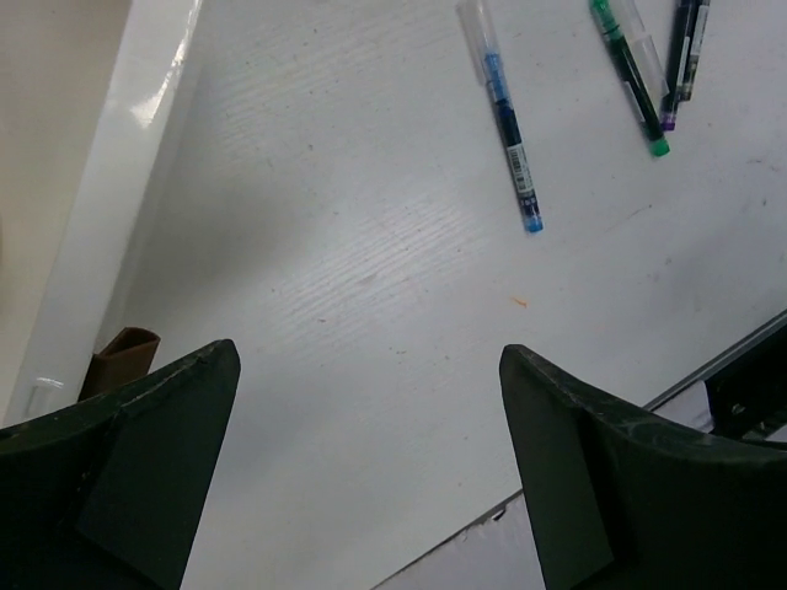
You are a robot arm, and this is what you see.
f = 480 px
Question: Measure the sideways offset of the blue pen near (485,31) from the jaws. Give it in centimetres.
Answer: right: 6.2 centimetres

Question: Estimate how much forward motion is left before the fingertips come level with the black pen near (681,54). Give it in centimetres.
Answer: approximately 24.4 centimetres

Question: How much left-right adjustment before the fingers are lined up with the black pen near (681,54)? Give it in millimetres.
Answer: right: 200 millimetres

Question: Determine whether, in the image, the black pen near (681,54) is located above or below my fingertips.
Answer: above

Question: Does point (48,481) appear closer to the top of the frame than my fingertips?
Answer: no

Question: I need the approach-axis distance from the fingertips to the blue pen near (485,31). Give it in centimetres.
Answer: approximately 21.6 centimetres

